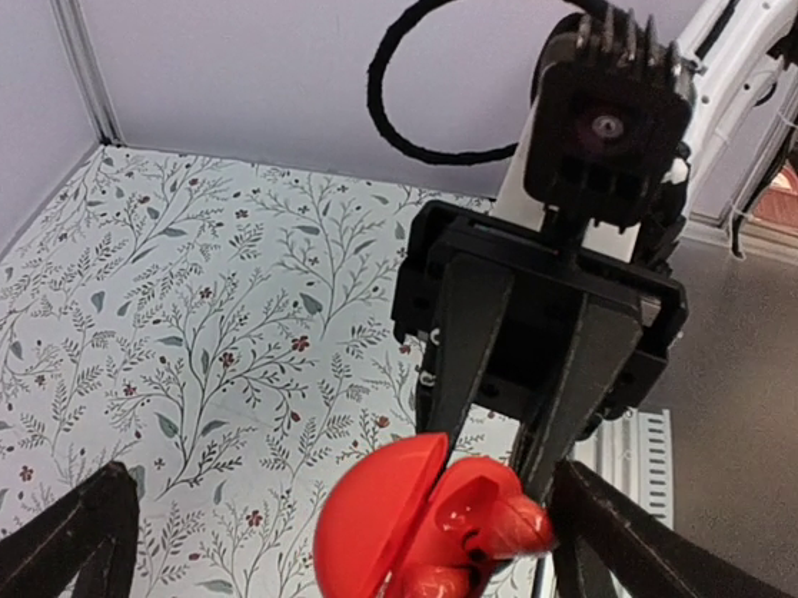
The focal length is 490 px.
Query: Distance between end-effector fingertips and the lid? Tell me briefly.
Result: 0.8cm from the fingertips.
